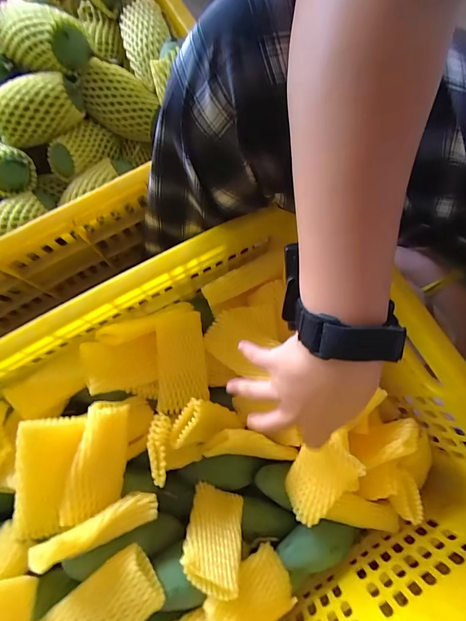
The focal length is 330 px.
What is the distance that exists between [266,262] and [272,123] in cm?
19.4

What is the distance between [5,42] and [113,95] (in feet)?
0.423

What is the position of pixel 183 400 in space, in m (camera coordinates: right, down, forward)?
(-0.057, 0.102, 0.373)

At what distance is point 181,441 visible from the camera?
342 millimetres

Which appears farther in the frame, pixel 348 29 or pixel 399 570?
pixel 399 570

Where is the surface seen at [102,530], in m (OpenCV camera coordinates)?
(-0.118, 0.198, 0.294)

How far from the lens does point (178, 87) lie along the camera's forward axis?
9.21 inches

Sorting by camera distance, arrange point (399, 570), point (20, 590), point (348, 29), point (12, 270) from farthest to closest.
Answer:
point (12, 270) → point (399, 570) → point (20, 590) → point (348, 29)

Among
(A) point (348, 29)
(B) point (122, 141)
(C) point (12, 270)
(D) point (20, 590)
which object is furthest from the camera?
(B) point (122, 141)

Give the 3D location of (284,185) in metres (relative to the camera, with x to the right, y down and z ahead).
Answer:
(0.040, -0.097, 0.262)

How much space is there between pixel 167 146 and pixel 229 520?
1.251ft

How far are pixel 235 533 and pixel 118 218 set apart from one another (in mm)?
395

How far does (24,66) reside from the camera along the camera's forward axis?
16.23 inches

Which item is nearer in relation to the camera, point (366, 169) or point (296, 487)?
point (366, 169)

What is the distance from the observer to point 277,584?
345 millimetres

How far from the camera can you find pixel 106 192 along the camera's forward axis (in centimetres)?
36.6

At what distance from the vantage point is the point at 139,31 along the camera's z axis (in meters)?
0.409

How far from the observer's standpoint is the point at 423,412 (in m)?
0.396

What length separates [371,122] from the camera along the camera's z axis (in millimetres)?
208

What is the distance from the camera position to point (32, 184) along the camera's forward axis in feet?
1.394

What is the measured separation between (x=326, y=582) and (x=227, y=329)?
325 mm

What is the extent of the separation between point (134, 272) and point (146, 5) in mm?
351

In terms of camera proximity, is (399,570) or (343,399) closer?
(343,399)
